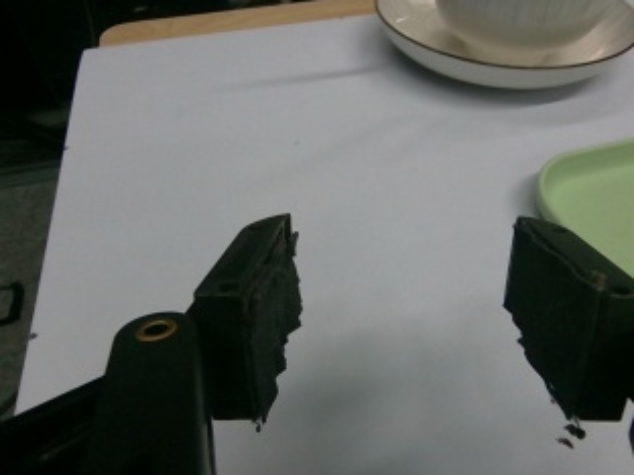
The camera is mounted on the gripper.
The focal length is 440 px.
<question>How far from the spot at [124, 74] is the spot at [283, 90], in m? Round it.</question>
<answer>~0.12 metres.</answer>
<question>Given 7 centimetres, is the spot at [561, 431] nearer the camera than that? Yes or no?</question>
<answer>No.</answer>
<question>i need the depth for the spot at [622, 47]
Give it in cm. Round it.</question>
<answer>~26 centimetres.</answer>
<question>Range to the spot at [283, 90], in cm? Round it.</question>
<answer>~30 centimetres.</answer>
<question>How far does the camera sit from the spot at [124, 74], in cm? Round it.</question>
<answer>~32 centimetres.</answer>
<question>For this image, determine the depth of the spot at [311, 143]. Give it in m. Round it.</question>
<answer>~0.26 metres.</answer>
